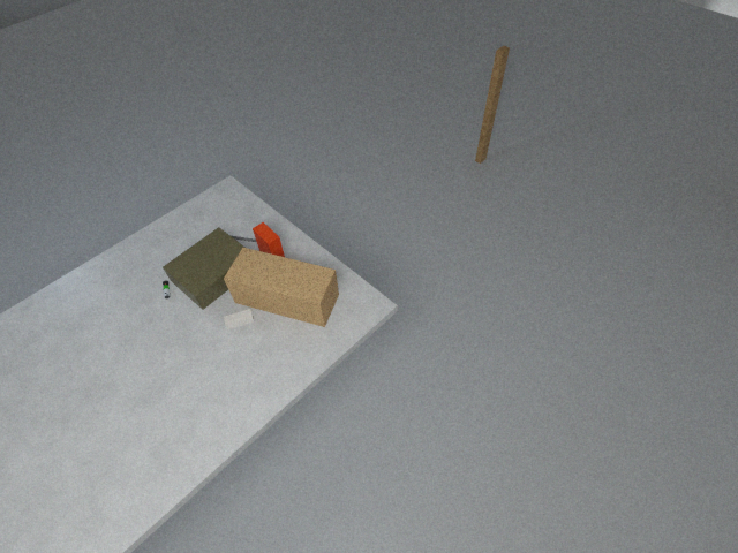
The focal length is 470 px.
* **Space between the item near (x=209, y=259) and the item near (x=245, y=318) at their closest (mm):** 68
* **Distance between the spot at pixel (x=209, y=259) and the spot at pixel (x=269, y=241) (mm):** 164
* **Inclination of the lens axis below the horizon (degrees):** 53
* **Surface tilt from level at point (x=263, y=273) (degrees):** 0
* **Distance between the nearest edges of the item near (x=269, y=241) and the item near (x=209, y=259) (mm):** 33
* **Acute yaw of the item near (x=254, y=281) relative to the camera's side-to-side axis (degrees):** 18
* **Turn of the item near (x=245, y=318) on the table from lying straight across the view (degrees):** 19
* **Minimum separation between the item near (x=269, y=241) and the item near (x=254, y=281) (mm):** 31
